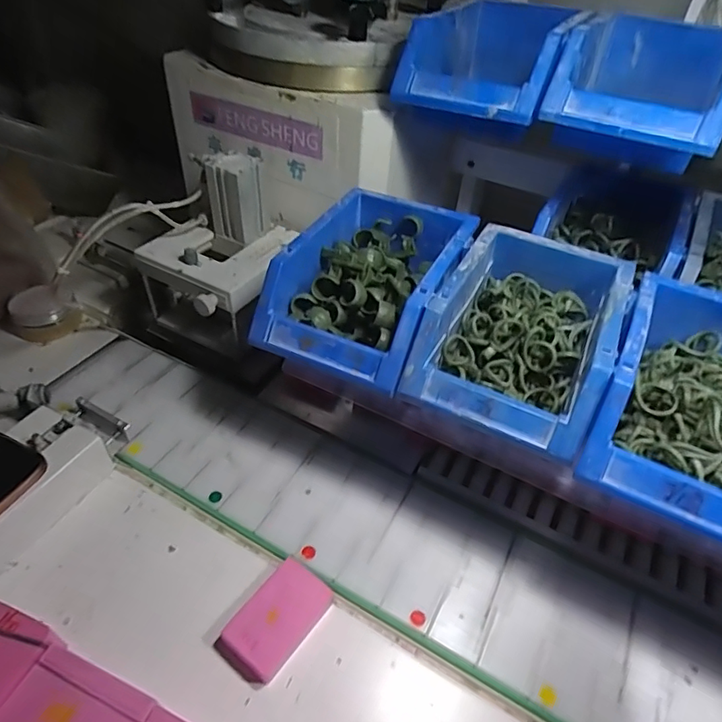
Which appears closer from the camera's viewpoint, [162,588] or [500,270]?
[162,588]

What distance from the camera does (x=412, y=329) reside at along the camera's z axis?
1.160 ft

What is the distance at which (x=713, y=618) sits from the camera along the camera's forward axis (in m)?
0.389

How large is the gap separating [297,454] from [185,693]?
201 mm

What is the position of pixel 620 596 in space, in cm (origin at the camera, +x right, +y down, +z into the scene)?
(20.0, 18.2, 39.4)

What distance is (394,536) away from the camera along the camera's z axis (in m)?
0.420

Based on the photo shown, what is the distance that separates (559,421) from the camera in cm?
32.3

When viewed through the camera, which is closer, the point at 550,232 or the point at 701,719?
the point at 701,719

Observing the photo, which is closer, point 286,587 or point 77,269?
point 286,587

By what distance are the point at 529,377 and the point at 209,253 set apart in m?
0.370

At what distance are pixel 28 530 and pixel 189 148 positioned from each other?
1.359ft

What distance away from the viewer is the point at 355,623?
375 millimetres

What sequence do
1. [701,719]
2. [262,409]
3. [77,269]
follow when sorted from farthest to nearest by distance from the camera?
[77,269], [262,409], [701,719]

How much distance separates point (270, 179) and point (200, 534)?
361mm

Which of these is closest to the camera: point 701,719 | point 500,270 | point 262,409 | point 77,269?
point 701,719

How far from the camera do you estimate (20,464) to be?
0.397 meters

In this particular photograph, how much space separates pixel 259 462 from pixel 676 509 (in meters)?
0.324

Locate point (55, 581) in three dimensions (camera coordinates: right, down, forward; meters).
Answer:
(-0.233, 0.168, 0.389)

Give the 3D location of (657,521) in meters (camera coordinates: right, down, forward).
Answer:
(0.193, 0.104, 0.333)

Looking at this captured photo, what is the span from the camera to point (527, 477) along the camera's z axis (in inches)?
14.32

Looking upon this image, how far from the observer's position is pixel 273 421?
1.683 ft

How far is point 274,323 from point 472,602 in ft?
0.848

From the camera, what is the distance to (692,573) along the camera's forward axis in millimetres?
419
